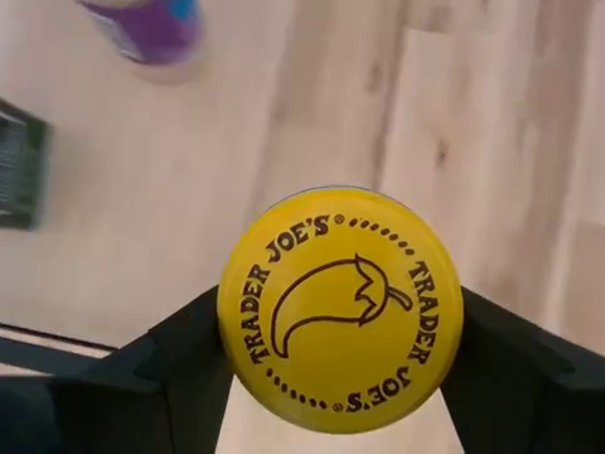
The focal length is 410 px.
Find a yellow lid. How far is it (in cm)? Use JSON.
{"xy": [340, 309], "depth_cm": 7.4}
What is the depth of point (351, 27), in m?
0.370
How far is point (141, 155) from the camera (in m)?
0.211
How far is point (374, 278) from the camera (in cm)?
7.4
